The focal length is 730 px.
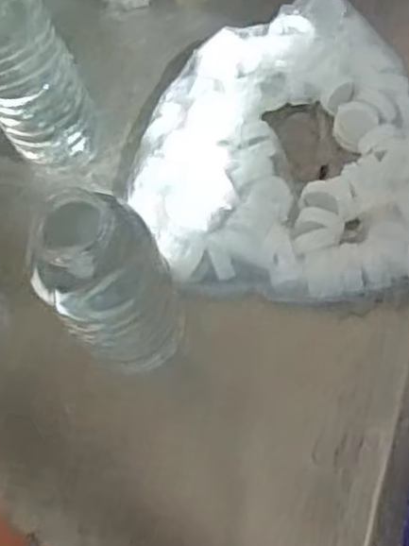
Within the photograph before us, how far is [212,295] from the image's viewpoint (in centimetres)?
49.5

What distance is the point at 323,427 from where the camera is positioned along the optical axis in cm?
47.1

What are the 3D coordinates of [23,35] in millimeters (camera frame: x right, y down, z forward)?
(-108, -141, 422)

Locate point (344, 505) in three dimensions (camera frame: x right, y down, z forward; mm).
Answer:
(82, 130, 451)

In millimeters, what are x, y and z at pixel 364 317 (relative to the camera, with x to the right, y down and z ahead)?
(104, 27, 481)

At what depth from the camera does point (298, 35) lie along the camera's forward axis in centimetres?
50.4

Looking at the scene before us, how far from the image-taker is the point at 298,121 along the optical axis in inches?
20.64

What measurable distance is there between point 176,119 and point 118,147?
0.058m

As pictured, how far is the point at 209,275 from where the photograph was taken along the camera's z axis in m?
0.481

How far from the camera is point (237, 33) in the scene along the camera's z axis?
20.40 inches

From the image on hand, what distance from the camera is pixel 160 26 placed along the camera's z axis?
0.573 m

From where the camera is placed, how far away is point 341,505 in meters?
0.452

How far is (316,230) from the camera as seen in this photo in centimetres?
47.1
